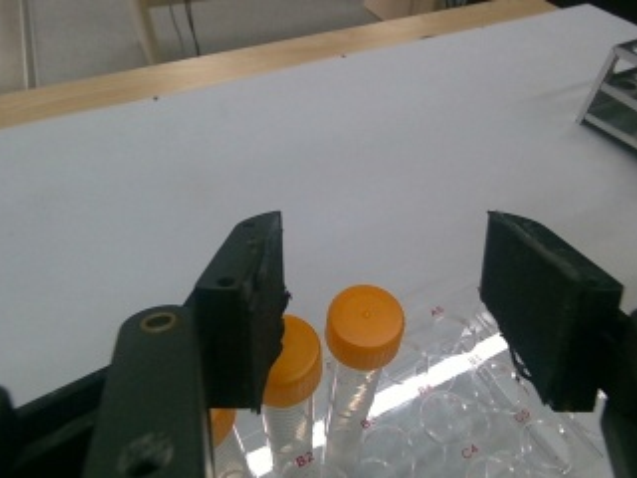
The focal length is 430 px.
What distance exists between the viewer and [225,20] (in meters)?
2.075

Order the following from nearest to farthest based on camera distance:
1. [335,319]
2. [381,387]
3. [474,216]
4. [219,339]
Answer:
[219,339]
[335,319]
[381,387]
[474,216]

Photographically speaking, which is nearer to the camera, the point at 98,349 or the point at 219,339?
the point at 219,339

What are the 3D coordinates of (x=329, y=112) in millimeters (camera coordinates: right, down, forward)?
(10, -116, 396)

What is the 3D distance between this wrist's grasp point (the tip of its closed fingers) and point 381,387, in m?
0.137

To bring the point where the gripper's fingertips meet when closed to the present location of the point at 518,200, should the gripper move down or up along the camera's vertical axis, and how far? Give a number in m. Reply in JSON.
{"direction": "up", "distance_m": 0.032}

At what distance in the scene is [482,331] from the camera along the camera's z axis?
9.76 inches

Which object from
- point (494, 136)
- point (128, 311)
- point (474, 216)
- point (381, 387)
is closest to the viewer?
point (381, 387)

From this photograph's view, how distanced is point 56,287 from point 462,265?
0.253 m

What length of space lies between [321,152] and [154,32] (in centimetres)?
142.1

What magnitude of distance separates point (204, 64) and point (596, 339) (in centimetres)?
49.7

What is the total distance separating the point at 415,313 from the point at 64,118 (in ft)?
1.116

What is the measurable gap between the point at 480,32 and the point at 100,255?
1.616 ft

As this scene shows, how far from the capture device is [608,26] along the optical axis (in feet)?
1.765

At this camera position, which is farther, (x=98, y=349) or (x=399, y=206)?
(x=399, y=206)

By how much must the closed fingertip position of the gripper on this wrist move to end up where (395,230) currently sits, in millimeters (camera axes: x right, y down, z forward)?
(38, -8, 190)

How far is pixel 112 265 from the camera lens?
0.913 feet

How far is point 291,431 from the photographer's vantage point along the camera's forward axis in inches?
4.57

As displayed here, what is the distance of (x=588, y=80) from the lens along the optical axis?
1.455 feet

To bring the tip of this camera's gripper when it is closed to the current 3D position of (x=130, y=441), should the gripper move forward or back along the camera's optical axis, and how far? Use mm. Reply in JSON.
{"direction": "back", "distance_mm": 62}

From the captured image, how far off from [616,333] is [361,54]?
45.9 centimetres

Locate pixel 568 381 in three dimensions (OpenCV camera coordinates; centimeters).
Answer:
(4.4, 2.5, 7.4)

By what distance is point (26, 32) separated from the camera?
2.057 meters

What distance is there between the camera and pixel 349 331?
0.109 meters

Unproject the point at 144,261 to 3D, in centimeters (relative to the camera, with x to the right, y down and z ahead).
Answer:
(-11.1, 1.5, 28.1)

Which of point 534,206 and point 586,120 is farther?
point 586,120

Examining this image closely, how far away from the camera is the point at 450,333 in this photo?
0.808ft
